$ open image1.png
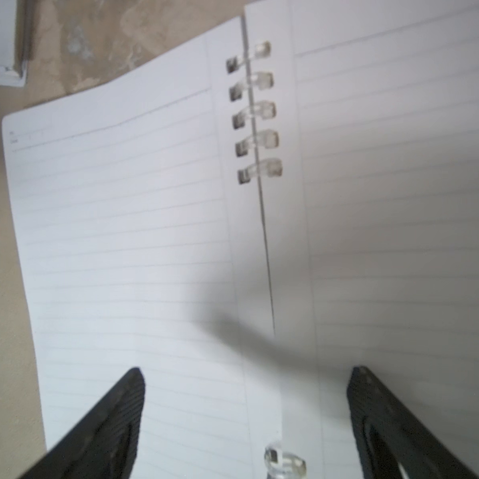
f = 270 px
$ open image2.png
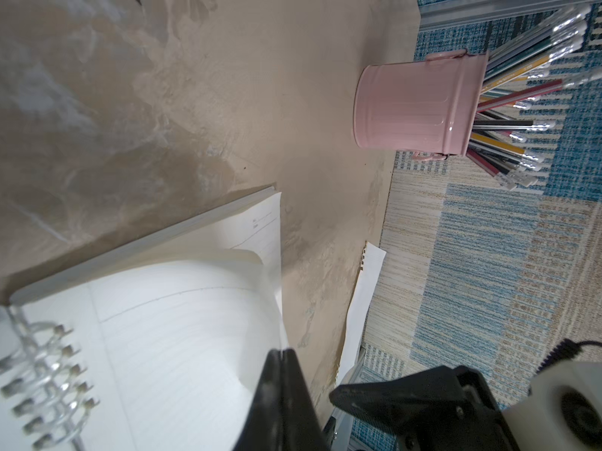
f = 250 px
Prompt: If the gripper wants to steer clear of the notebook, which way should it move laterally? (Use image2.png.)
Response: Right.

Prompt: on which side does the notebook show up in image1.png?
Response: Right.

